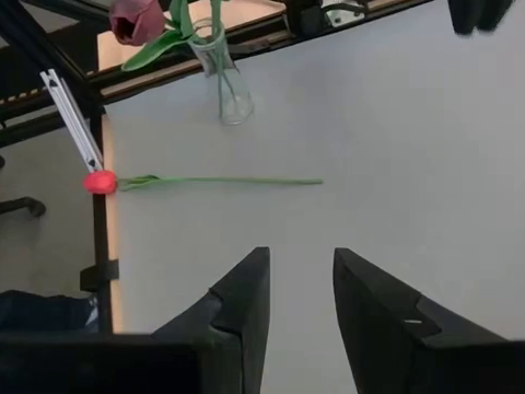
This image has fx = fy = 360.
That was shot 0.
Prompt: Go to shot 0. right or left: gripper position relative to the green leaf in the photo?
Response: right

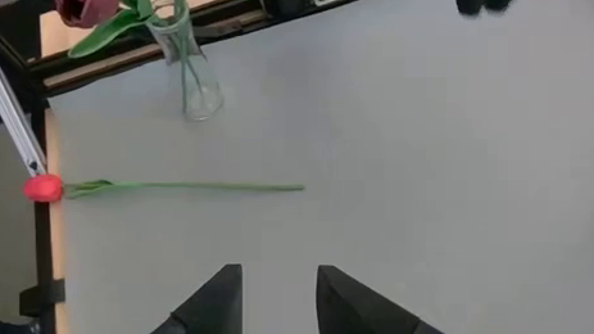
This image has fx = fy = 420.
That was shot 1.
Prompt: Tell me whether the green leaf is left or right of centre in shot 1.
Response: left

